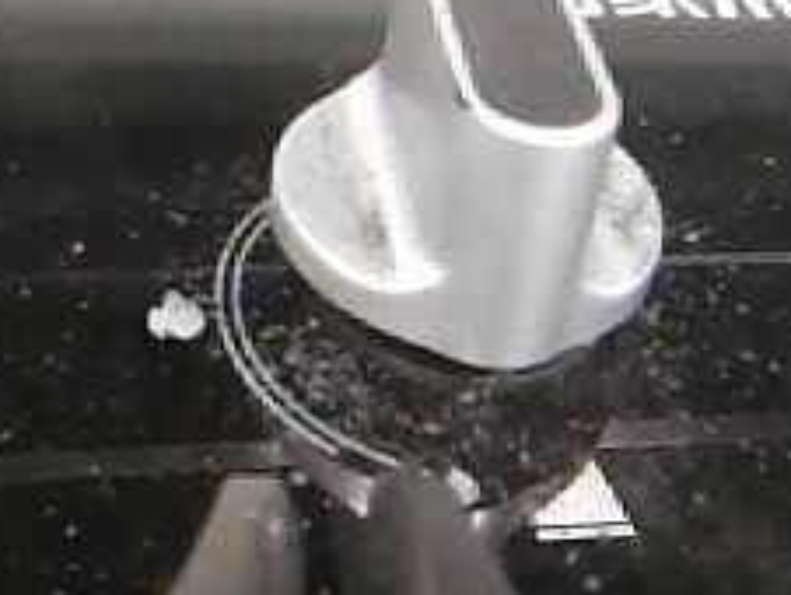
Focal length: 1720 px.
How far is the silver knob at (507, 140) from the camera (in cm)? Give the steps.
Real size ≈ 3.8 cm
Edges: (392, 334), (580, 19)
Size in the image = √((580 - 392)² + (334 - 19)²) = 367 px
Distance from the camera = focal length · real size / size in the image = 1720 · 3.8 / 367 = 17.8 cm
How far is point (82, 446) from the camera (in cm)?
17.4
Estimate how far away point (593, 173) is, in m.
0.165
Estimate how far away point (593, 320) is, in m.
0.177
